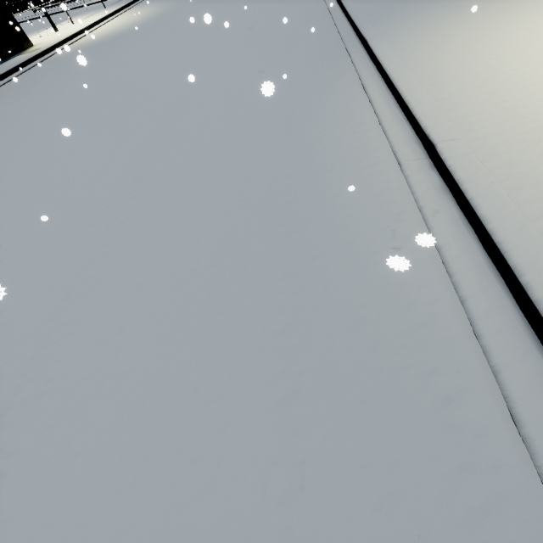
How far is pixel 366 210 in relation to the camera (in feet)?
11.4

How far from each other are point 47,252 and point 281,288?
371 cm

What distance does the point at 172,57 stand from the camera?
33.2ft

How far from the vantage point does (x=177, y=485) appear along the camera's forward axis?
6.73 ft

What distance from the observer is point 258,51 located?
28.5 ft

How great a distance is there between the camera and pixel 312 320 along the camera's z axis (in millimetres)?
2686

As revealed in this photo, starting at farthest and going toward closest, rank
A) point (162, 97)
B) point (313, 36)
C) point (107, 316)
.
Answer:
point (313, 36) → point (162, 97) → point (107, 316)

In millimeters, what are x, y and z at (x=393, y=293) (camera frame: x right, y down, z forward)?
(1219, 217, 2719)

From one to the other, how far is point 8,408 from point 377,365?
3541mm

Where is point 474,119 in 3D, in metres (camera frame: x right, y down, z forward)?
(2.88, -2.16, 3.85)

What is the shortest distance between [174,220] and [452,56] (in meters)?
6.14

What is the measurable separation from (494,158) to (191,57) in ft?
34.5

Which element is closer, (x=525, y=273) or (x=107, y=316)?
(x=525, y=273)

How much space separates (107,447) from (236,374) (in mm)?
1213

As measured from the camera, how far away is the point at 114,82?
936cm

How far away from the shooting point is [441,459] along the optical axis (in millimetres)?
1884

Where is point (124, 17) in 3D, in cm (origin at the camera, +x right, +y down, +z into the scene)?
(-1065, -1838, 1964)

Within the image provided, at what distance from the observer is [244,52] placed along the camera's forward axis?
8883 millimetres

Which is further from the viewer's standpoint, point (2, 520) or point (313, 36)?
point (313, 36)

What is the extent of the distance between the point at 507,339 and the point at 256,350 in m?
2.10

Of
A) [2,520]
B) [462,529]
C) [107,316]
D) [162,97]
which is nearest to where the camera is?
[462,529]

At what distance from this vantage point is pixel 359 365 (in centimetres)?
235
